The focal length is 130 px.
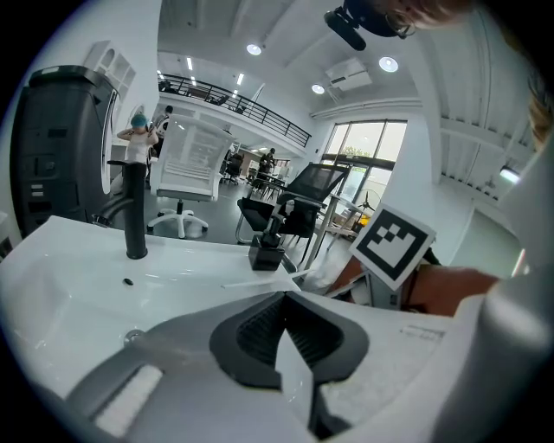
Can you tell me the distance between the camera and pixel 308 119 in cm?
486.0

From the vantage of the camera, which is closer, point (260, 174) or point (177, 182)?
point (177, 182)

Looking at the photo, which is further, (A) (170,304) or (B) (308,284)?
(B) (308,284)

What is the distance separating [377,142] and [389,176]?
1288 mm

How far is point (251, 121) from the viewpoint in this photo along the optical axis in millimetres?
4113

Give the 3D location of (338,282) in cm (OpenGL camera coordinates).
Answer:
(51.4, -50.8, -104.5)

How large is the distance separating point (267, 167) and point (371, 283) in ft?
13.636

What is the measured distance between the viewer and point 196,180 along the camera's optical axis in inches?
32.42

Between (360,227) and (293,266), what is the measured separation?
9.802 feet

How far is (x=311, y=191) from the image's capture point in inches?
37.01

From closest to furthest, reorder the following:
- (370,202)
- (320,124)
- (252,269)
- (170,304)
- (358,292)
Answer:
(358,292), (170,304), (252,269), (370,202), (320,124)

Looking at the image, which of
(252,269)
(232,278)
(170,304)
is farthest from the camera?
(252,269)

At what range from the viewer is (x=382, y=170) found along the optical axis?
3195 millimetres

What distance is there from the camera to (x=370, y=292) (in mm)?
102

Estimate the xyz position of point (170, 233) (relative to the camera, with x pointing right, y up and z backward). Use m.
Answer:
(-0.885, -0.066, -0.874)

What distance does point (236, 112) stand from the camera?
3.786m

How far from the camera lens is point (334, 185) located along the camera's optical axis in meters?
0.832

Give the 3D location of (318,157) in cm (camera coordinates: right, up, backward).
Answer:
(160.4, 279.4, -488.1)

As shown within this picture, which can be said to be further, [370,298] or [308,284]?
[308,284]

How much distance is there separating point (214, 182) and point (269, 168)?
324.0 centimetres

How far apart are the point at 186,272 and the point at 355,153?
17.443ft

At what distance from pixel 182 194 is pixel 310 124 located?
6.441 meters

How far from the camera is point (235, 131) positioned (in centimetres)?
452.3
